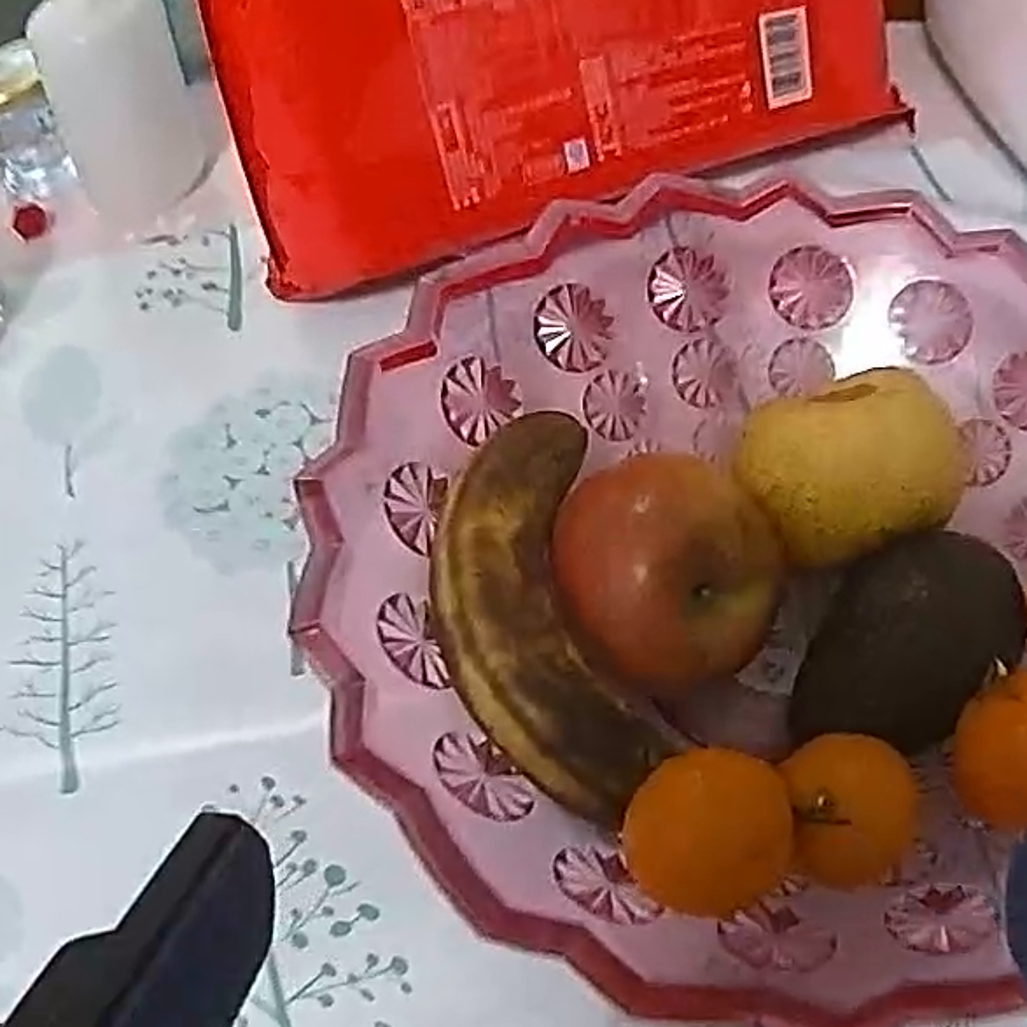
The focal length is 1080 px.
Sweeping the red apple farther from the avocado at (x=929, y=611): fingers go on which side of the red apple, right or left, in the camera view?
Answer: right
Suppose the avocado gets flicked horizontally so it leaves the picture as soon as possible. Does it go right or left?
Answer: right
